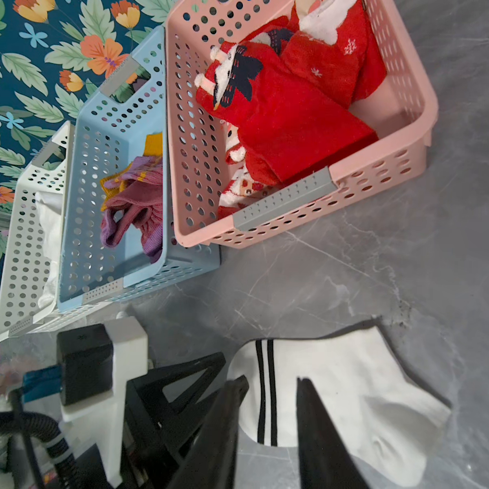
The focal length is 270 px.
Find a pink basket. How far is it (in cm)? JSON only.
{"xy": [204, 23], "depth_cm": 35.2}
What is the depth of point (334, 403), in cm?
22.1
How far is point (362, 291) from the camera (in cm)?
22.9
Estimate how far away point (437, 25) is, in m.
0.242
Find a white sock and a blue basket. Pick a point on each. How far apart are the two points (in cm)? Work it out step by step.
White sock: pixel (389, 418), depth ≈ 19.8 cm
Blue basket: pixel (101, 274), depth ≈ 39.1 cm
Offset in the image plane ≈ 32.8 cm
Depth offset = 39.1 − 19.8 = 19.3 cm
Total distance = √(offset in the image plane² + depth offset²) = √(32.8² + 19.3²) = 38.1 cm
